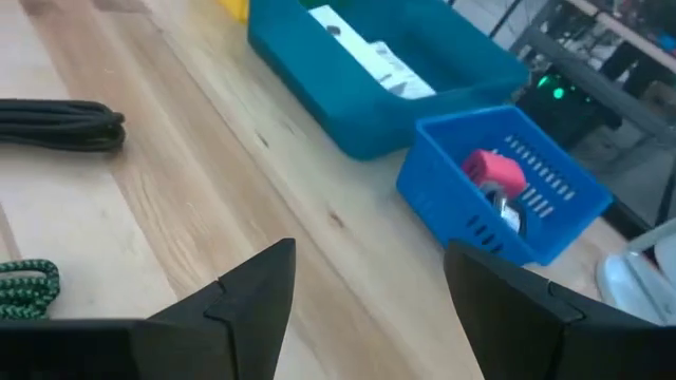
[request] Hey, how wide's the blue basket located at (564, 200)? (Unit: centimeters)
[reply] 11.3 cm
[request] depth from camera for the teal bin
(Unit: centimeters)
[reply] 41.3 cm
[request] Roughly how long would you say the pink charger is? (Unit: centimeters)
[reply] 5.1 cm
